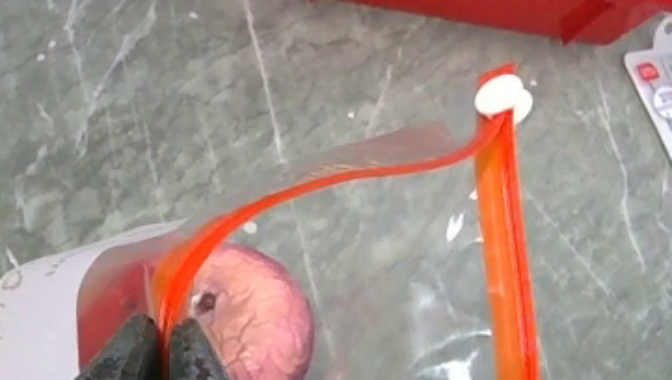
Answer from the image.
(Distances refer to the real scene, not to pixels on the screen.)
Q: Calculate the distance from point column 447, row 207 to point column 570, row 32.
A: Best guess: 153 mm.
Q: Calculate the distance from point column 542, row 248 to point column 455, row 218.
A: Best guess: 58 mm.
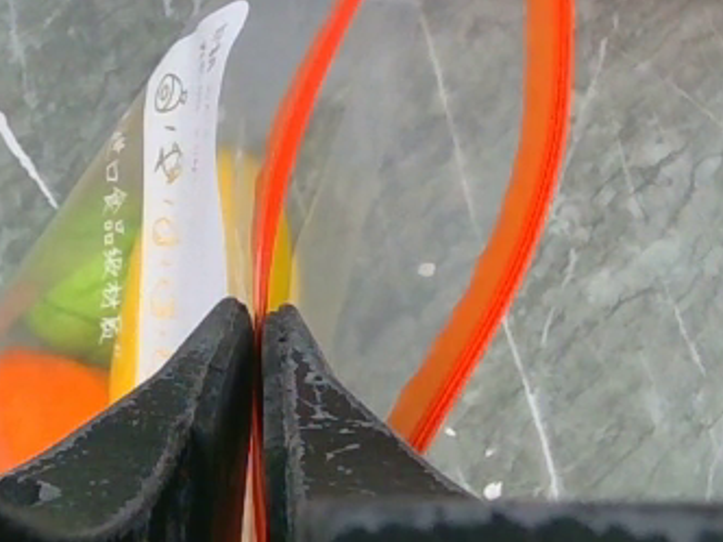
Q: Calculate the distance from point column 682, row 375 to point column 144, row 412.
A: Best guess: 357 mm.
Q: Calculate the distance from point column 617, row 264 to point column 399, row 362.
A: Best guess: 108 mm.
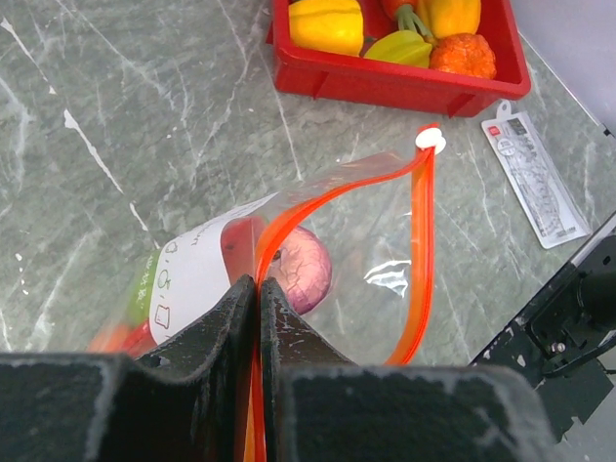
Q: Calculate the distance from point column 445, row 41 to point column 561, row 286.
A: Best guess: 312 mm.
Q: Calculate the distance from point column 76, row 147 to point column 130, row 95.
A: Best guess: 77 mm.
